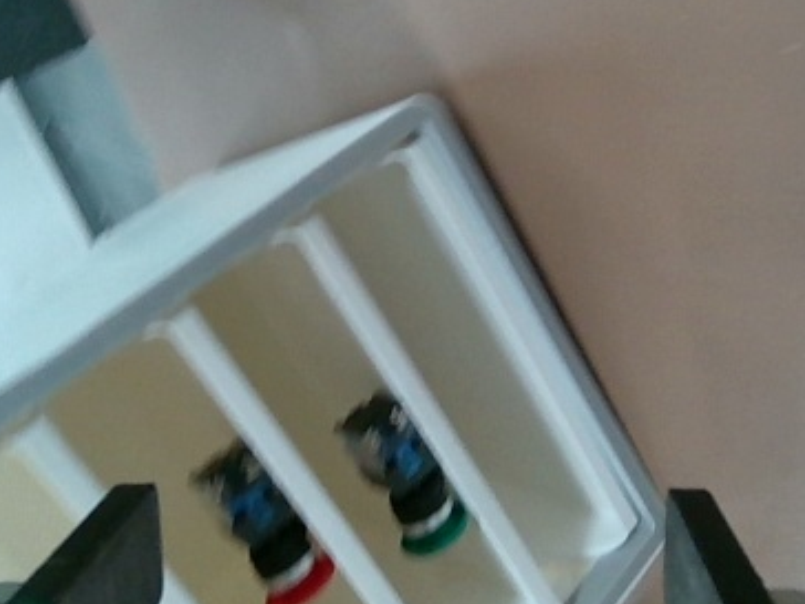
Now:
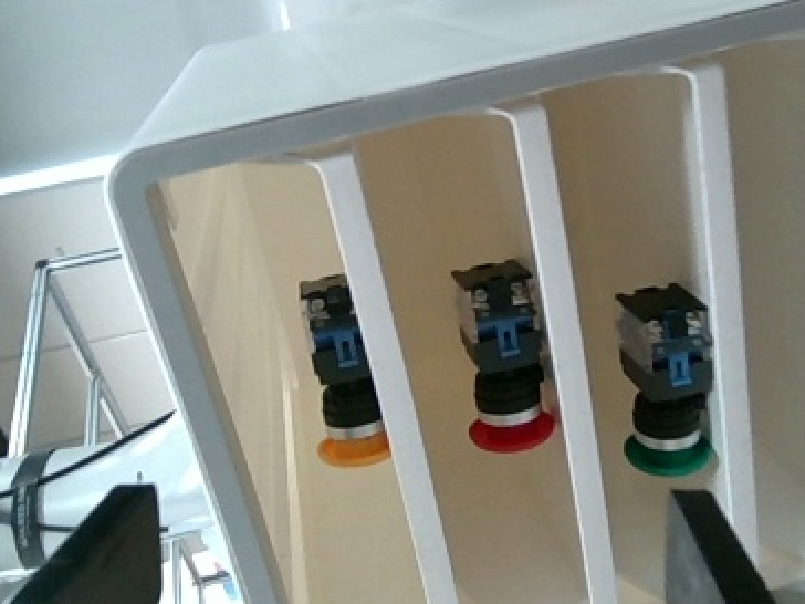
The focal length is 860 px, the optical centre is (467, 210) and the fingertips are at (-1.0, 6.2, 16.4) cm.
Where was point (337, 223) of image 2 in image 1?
[60, 483]
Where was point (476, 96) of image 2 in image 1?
[133, 322]
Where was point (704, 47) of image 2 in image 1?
[298, 208]
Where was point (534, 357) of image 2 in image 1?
[288, 512]
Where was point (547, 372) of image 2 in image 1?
[304, 519]
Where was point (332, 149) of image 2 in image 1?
[24, 422]
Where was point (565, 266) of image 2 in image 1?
[274, 426]
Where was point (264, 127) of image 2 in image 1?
out of view
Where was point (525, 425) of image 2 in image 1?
[309, 576]
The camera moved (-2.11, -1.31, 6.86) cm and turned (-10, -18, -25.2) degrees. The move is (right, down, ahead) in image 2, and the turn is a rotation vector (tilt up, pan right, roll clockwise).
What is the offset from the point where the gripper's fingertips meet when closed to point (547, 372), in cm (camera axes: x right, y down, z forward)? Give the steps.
Same point in image 1: (304, 519)
Lens distortion: small
Corrected for the turn = (304, 519) rotated by (10, 18, 25.2) degrees = (493, 321)
Parallax in x = 493 − 547 = -54 px
Pixels from centre = 493 − 467 = 26 px
Depth = (focal length × move right − pixels from centre × move ahead) ÷ parallax = (860 × (-2.11) − 26 × 6.86) ÷ (-54) = (-1814.6 − 178.36) ÷ (-54) = -1992.96 ÷ (-54) = 36.9 cm
Right of the camera = (x − centre x) × depth ÷ focal length = (547 − 467) × 36.9 ÷ 860 = 3.4 cm
Down from the camera = (y − centre y) × depth ÷ focal length = (372 − 210) × 36.9 ÷ 860 = 7.0 cm
Offset = (right, down, depth) − fingertips = (3.4, 7.0, 36.9) − (-1.0, 6.2, 16.4) = (4.4, 0.8, 20.5) cm
Between the fingers? no
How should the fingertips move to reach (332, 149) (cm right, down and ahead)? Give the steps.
Same point in image 1: (24, 422)
Lens distortion: small, but there's too little parallax to triangulate reliably
Estimated depth ≈ 27.4 cm
Right of the camera = (x − centre x) × depth ÷ focal length = (332 − 467) × 27.4 ÷ 860 = -4.3 cm
Down from the camera = (y − centre y) × depth ÷ focal length = (149 − 210) × 27.4 ÷ 860 = -1.9 cm
Offset = (right, down, depth) − fingertips = (-4.3, -1.9, 27.4) − (-1.0, 6.2, 16.4) = (-3.3, -8.1, 11.0) cm
Between the fingers? no
